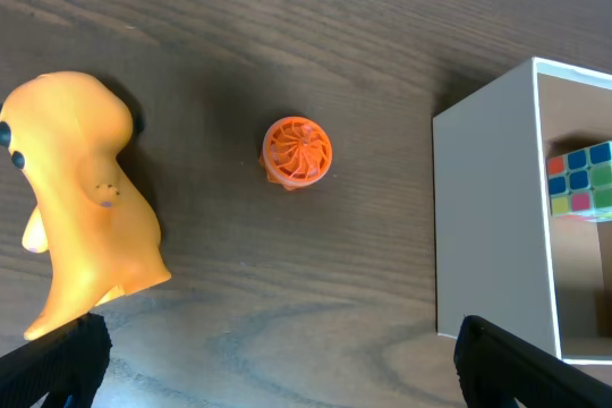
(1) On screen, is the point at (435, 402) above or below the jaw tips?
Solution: In the image, the point at (435, 402) is below the jaw tips.
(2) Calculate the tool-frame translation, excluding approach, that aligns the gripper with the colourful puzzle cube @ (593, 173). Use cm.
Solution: Move 26.8 centimetres right and 4.0 centimetres down.
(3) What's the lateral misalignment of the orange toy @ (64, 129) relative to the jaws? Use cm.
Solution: Looks like 11.4 centimetres left.
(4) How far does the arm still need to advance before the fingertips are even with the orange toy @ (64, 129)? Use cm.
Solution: 12.3 centimetres.
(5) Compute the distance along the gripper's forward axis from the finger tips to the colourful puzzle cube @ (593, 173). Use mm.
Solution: 219 millimetres.
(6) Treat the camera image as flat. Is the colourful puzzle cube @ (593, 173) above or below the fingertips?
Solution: In the camera image, the colourful puzzle cube @ (593, 173) is above the fingertips.
